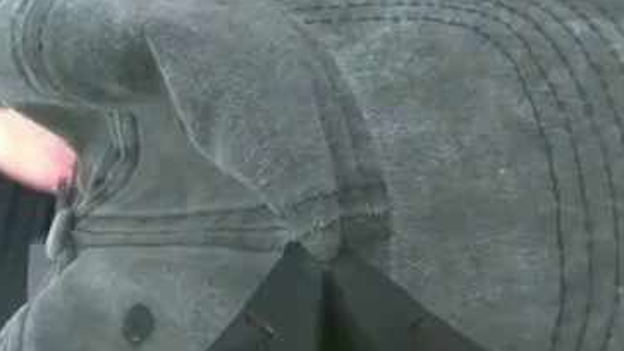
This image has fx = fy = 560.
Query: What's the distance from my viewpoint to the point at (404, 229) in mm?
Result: about 112 millimetres
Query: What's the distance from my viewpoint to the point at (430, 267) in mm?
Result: about 112 millimetres
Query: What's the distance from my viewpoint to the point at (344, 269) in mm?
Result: about 90 millimetres
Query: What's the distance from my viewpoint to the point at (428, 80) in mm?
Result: about 118 millimetres
